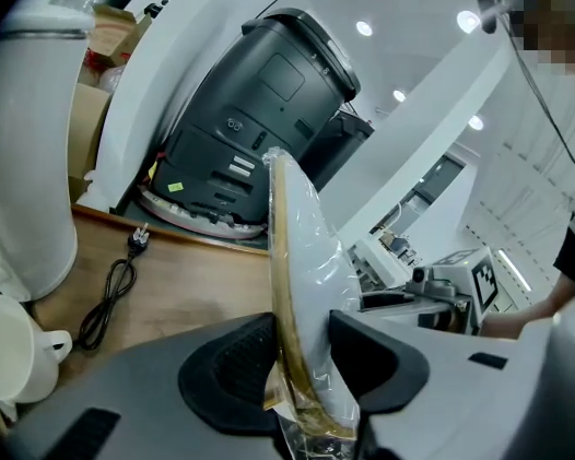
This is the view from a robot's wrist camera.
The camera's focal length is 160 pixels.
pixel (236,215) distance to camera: 86.8 cm
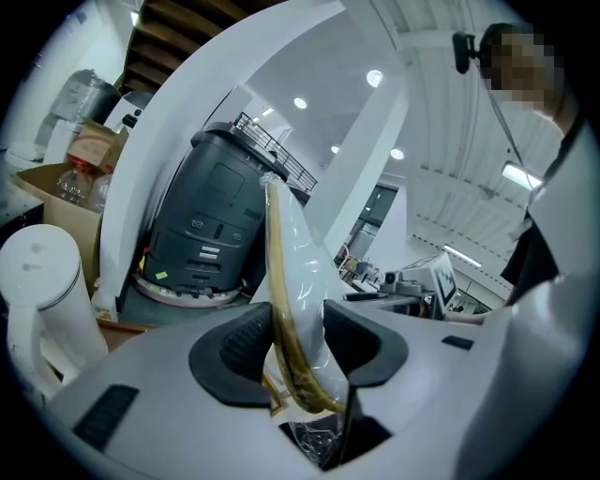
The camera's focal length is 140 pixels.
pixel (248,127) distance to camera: 451.5 cm
